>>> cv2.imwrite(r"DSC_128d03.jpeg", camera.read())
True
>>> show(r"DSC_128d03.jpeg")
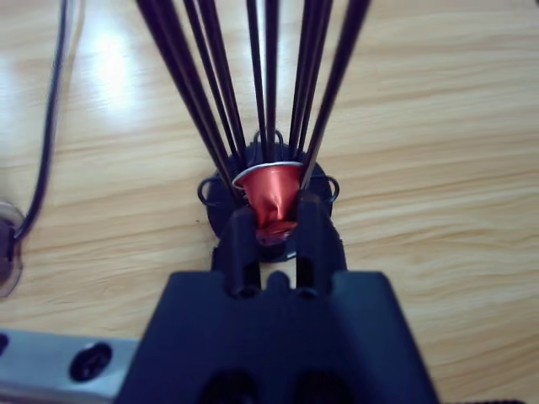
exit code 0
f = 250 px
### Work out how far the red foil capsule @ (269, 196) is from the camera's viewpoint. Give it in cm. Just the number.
11.4

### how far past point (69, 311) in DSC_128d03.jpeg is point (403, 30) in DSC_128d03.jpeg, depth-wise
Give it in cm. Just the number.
8.5

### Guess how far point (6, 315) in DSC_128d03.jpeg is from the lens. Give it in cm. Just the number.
19.6

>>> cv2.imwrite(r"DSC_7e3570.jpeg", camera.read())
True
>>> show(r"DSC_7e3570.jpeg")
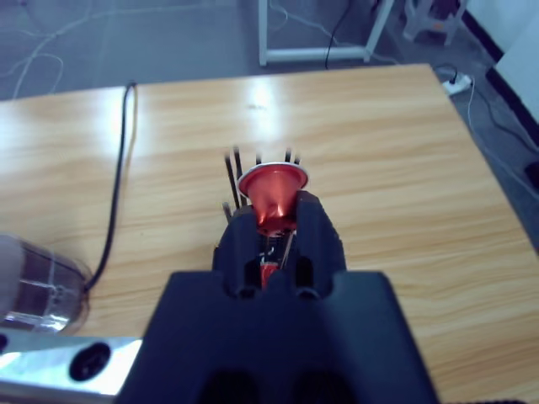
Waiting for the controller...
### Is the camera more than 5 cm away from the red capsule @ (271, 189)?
Yes

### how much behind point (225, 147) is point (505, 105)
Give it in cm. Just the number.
106.4

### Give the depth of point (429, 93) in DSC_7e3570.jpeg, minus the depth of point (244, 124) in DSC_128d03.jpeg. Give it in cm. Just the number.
24.5

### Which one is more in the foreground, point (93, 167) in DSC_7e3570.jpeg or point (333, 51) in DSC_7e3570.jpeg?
point (93, 167) in DSC_7e3570.jpeg

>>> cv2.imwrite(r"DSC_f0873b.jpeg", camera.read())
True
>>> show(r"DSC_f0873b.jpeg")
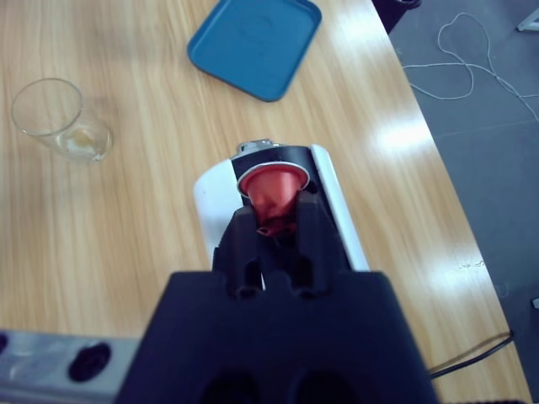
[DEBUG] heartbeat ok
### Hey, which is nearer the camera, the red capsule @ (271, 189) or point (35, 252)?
red capsule @ (271, 189)

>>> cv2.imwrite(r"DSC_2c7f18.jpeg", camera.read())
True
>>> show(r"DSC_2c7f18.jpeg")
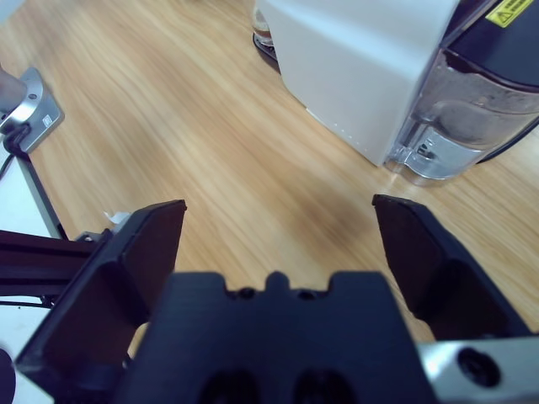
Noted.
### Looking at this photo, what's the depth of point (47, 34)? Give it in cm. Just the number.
51.4

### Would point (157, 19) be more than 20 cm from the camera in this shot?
Yes

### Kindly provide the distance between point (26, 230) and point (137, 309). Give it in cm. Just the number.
47.8

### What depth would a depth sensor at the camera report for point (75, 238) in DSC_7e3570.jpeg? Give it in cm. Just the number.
33.6

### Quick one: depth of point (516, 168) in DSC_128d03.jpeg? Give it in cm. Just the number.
24.3

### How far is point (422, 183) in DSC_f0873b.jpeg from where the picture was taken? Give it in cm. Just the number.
42.8

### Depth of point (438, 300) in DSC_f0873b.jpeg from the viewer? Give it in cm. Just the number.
38.3

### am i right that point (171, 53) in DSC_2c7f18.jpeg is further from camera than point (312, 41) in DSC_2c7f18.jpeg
Yes

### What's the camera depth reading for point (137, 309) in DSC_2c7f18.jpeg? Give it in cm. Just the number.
8.8

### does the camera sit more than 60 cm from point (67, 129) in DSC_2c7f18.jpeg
No

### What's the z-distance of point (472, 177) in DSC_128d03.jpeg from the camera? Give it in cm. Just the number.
23.9

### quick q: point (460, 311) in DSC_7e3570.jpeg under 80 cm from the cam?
Yes

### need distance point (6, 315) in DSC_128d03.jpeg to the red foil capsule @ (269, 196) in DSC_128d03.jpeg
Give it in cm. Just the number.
25.2

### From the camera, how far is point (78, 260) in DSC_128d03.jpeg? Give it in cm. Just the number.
20.9

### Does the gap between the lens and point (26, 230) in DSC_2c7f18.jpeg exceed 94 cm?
No

